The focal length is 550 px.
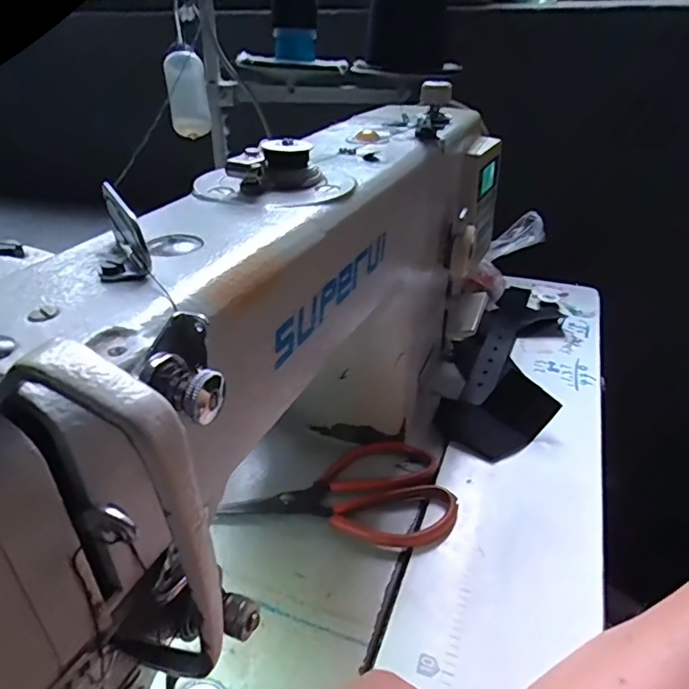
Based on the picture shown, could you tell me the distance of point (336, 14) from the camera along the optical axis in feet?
2.36

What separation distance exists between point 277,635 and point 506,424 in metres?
0.24

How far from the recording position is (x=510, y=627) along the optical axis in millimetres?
300

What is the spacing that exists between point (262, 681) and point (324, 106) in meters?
0.62

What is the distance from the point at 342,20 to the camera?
712mm

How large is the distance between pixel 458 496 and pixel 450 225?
8.05 inches

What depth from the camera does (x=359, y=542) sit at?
0.35 meters

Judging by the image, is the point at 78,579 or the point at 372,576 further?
the point at 372,576

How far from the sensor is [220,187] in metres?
0.25

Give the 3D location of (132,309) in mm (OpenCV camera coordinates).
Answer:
(-59, -10, 153)

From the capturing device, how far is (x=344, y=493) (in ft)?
1.25

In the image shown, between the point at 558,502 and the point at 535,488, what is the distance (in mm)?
18

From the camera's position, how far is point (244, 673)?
279mm

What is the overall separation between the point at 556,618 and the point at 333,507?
0.482 feet

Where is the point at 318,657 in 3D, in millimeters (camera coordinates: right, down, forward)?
(-14, 164, 287)

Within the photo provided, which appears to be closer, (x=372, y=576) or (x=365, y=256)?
(x=365, y=256)

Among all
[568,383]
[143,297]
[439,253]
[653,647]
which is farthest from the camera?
[568,383]

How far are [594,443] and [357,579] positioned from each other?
8.48 inches

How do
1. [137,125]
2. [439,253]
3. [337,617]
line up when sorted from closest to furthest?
1. [337,617]
2. [439,253]
3. [137,125]

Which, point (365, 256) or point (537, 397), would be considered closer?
point (365, 256)

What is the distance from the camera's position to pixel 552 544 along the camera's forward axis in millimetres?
340

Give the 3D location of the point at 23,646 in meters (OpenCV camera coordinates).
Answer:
(-0.071, 0.066, 0.121)

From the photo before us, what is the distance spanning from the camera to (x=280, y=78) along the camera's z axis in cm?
64.5
